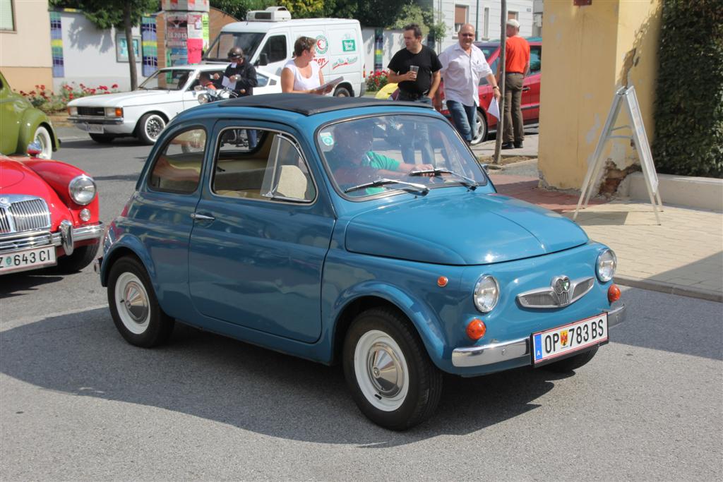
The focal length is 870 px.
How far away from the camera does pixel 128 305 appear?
607cm

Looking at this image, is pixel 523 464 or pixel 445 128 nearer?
pixel 523 464

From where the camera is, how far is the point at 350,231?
4.63m

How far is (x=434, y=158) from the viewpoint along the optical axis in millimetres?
5336

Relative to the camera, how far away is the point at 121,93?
1856cm

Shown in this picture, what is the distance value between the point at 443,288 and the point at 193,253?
1885 millimetres

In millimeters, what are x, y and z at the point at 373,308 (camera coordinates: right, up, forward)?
(64, -349, 4477)

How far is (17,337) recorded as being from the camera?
6281 mm

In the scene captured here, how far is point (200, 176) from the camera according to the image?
554 cm

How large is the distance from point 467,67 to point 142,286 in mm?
6734

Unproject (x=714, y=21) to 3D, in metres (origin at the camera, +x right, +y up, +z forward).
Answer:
(4.04, 2.51, 9.95)

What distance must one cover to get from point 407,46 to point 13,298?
5.60 meters

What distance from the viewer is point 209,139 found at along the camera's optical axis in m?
5.55

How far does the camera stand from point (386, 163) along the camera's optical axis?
199 inches

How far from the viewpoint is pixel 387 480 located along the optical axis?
12.8 feet

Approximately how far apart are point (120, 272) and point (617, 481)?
3645 millimetres

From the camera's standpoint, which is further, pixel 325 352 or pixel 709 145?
pixel 709 145

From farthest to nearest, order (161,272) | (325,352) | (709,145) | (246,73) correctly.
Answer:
1. (246,73)
2. (709,145)
3. (161,272)
4. (325,352)

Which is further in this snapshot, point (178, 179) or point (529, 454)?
point (178, 179)

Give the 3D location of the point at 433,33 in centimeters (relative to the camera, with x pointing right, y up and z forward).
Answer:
(392, 1123, 4706)

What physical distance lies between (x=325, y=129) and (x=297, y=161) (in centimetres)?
25

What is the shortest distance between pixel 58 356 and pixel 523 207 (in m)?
3.24

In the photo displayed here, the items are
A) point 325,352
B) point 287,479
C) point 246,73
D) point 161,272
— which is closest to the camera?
point 287,479
